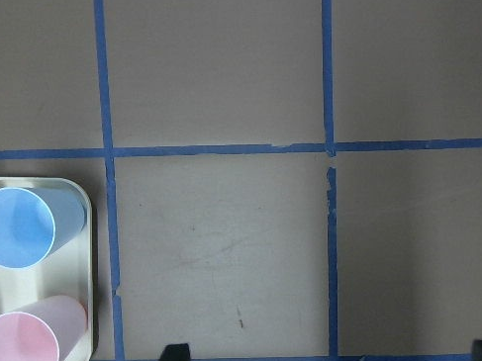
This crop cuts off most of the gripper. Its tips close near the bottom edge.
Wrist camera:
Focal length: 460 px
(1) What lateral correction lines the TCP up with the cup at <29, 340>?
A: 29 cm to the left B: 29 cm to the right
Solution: A
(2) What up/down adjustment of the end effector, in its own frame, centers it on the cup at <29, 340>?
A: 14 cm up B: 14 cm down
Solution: B
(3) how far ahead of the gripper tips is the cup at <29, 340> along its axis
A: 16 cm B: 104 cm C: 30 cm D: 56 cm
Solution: C
